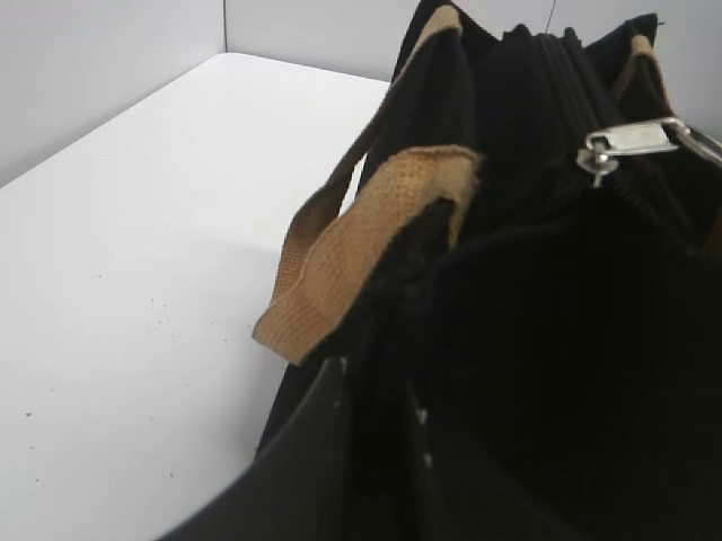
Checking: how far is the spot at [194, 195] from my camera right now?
Approximately 357 mm.

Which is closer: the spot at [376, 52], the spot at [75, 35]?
The spot at [75, 35].

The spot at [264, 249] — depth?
Approximately 323 mm.

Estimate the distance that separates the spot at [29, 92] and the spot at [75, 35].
Approximately 64 mm.

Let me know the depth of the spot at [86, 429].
Approximately 213 mm.

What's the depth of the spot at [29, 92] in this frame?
Approximately 375 mm.

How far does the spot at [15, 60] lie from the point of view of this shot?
Approximately 362 mm.

